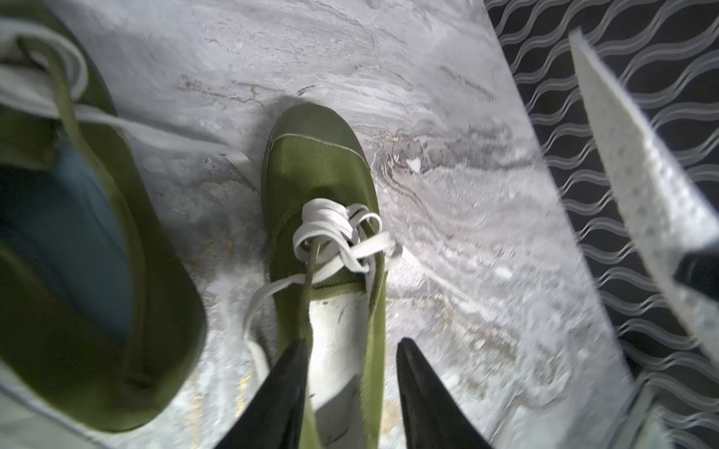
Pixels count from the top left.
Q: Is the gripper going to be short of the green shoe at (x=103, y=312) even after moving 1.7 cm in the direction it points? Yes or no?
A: yes
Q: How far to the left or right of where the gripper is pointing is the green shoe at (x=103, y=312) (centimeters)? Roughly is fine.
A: left by 13 cm
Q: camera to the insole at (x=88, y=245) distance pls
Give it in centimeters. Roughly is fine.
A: about 15 cm
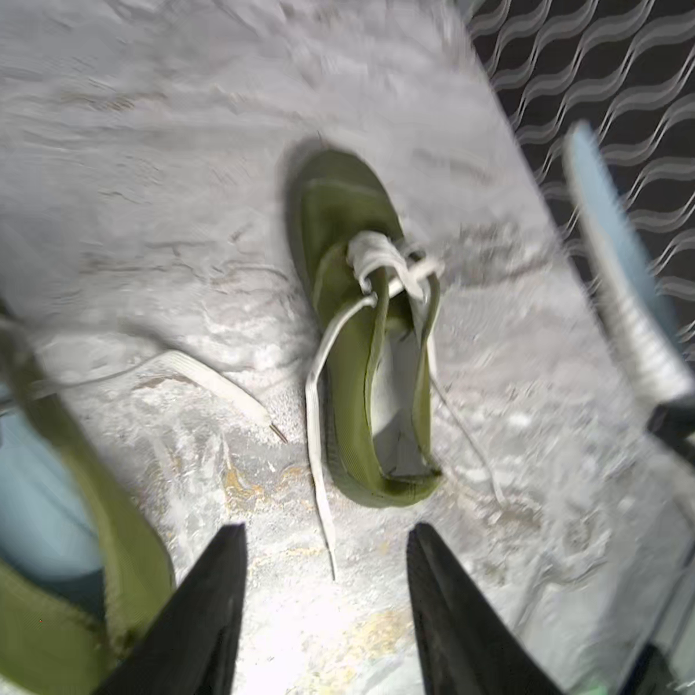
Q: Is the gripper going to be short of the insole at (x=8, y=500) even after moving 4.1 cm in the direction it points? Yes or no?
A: yes
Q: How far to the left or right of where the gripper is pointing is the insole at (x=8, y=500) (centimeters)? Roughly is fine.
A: left by 16 cm
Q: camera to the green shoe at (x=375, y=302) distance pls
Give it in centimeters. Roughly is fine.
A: about 24 cm
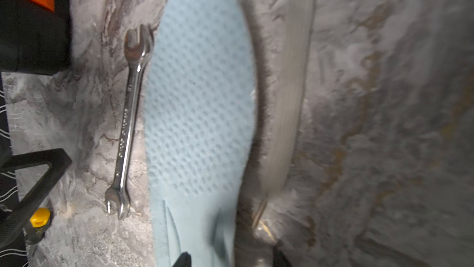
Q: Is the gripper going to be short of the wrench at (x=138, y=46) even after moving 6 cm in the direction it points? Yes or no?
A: yes
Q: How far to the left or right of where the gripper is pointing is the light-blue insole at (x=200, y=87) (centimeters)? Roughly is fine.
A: left by 2 cm
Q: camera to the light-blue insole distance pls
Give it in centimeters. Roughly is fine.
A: about 10 cm
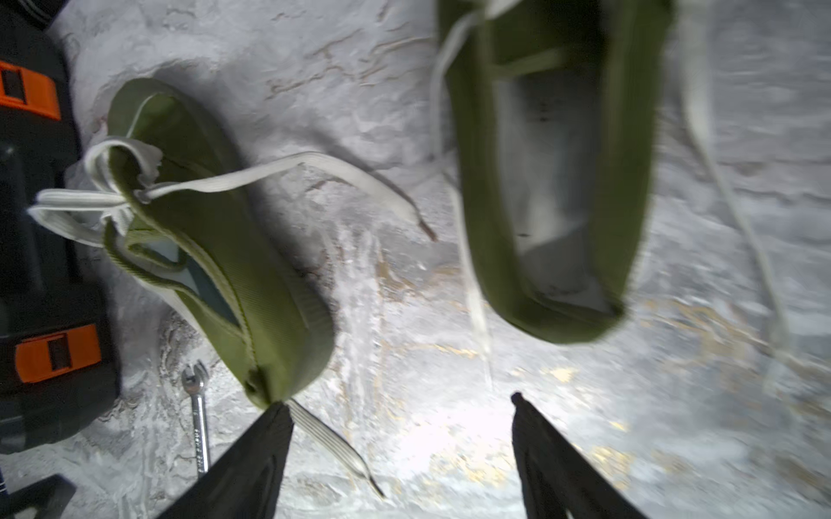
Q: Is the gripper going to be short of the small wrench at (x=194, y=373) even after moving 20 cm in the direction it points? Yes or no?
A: no
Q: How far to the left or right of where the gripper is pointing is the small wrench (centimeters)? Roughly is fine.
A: left by 19 cm
